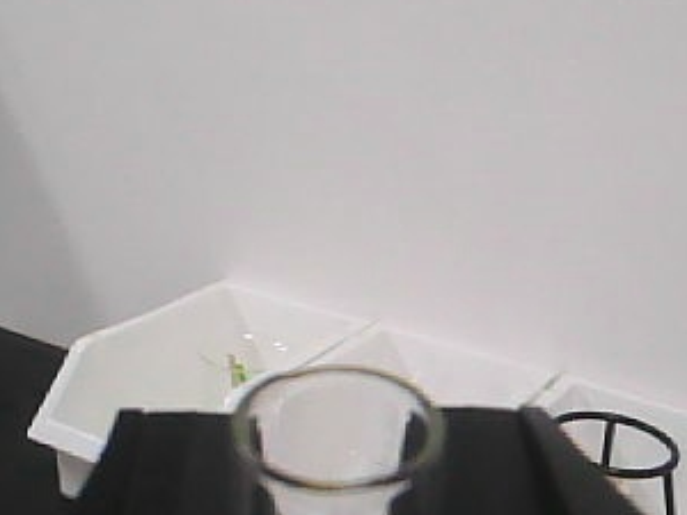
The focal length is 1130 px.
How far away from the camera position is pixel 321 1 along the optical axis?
0.901m

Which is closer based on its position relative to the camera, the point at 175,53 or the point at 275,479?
the point at 275,479

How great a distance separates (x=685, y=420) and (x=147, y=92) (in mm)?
533

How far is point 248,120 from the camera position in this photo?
0.963 metres

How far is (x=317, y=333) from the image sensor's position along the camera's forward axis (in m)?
0.953

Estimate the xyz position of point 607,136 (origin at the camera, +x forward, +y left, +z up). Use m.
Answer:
(0.806, -0.189, 0.086)

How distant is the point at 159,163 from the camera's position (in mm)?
1023

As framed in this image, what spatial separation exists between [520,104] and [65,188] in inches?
18.80

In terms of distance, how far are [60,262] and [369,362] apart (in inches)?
14.87

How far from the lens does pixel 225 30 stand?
3.134 feet

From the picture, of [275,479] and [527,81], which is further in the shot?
[527,81]

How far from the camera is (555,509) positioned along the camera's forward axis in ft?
0.331

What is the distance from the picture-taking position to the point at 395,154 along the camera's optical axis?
897mm

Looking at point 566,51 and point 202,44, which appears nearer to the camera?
point 566,51

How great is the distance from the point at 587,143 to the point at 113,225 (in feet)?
1.547

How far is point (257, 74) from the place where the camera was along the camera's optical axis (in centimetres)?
94.7

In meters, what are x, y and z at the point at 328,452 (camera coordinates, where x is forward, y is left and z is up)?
(0.111, 0.001, -0.019)

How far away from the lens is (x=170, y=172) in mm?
1020

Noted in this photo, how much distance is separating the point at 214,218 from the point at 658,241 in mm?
393

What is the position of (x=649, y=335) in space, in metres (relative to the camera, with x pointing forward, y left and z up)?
(0.824, -0.220, -0.056)

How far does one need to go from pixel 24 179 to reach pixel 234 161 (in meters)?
0.261

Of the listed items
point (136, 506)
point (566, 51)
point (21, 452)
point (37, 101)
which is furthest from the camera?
point (37, 101)

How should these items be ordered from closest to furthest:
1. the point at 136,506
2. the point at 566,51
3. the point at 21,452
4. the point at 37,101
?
the point at 136,506 → the point at 566,51 → the point at 21,452 → the point at 37,101
